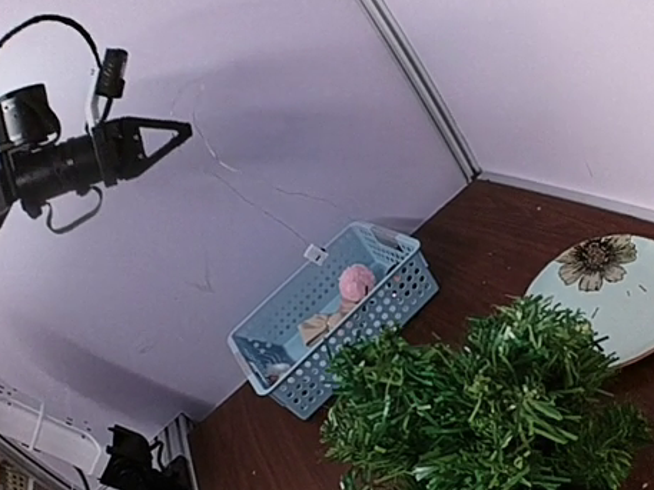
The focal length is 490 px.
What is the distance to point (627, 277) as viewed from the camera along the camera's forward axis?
0.47 metres

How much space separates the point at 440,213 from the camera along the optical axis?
0.84 metres

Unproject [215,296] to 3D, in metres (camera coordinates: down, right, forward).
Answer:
(0.086, -0.192, 0.818)

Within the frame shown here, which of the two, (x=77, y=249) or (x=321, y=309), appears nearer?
(x=77, y=249)

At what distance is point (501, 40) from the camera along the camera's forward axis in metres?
0.60

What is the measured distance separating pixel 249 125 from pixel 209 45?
0.15 m

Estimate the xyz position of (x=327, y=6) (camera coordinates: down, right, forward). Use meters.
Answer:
(-0.406, -0.008, 0.762)

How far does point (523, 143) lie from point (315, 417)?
52.8 centimetres

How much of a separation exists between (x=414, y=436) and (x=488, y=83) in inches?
25.07

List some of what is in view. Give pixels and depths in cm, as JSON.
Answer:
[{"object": "pale green flower-printed plate", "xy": [627, 313], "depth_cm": 43.5}]

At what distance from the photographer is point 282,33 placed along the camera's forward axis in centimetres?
74.8

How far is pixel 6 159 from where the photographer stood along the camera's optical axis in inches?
17.50

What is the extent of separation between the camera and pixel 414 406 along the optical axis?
205 mm

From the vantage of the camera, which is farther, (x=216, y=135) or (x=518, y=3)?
(x=216, y=135)

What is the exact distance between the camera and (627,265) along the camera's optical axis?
0.48m

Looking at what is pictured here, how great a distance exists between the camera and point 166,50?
691 millimetres

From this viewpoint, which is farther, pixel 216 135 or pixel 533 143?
pixel 216 135

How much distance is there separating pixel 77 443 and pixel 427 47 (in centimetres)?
80.6
